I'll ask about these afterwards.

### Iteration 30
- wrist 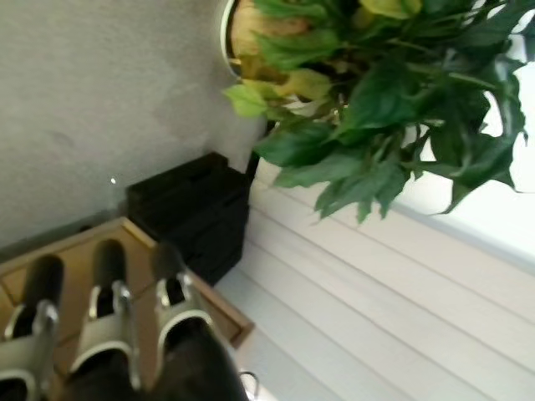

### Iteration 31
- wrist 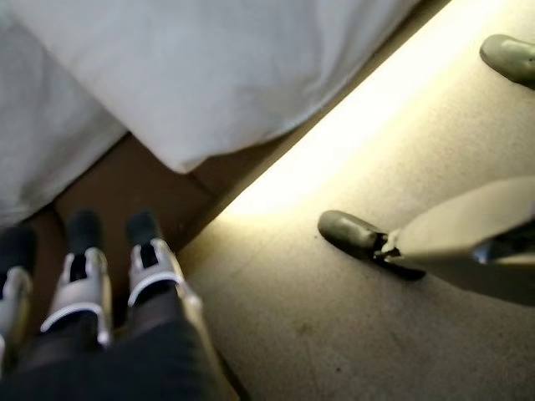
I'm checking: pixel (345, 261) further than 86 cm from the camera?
no
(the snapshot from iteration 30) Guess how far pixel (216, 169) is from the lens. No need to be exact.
It's roughly 56 cm from the lens.
